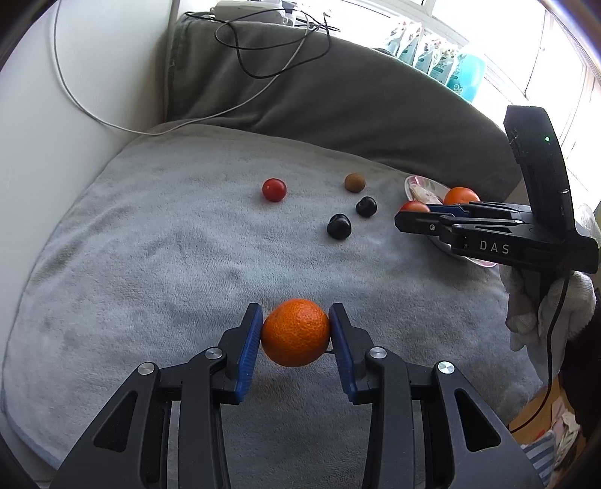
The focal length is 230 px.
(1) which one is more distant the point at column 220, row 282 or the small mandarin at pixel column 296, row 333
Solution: the point at column 220, row 282
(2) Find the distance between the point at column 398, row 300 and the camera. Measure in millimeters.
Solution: 185 millimeters
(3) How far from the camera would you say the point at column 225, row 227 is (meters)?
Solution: 0.199 meters
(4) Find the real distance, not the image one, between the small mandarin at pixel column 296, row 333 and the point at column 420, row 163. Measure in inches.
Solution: 17.4 inches
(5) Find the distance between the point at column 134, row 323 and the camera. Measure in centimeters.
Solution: 12.2 centimeters
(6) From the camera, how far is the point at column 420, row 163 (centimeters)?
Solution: 39.5 centimeters
